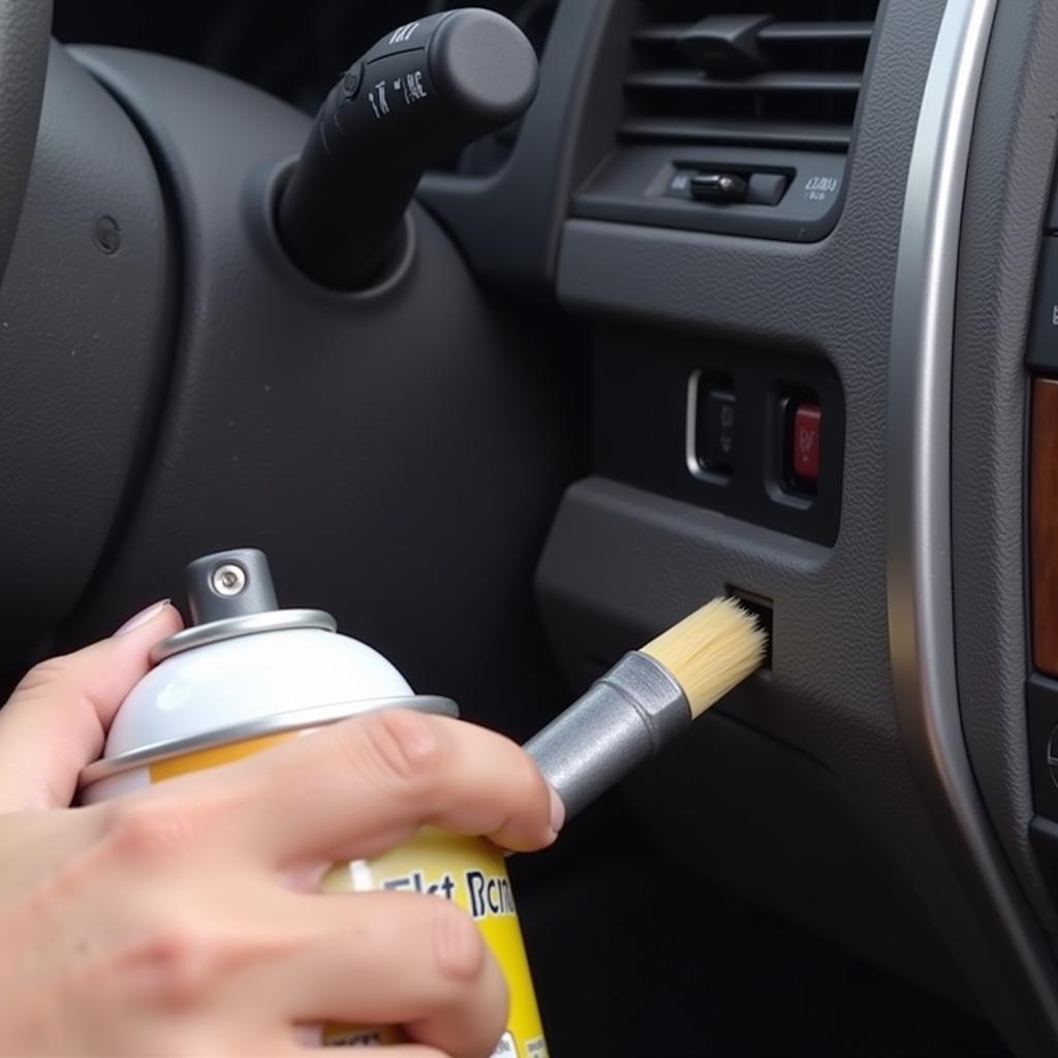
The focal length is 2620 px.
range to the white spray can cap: 47.4 cm.
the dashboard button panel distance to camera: 68.3 cm.
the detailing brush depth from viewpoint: 59.9 cm.
